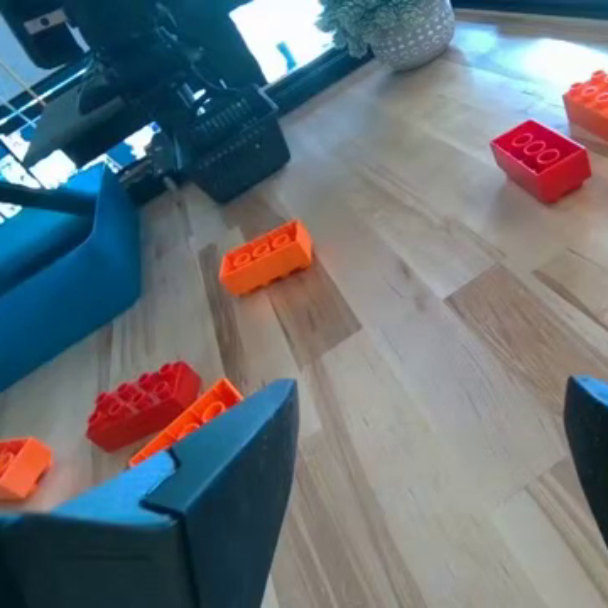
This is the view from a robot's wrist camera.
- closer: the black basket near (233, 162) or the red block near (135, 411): the red block
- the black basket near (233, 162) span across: 0.10 m
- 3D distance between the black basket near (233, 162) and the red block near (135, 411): 0.28 m
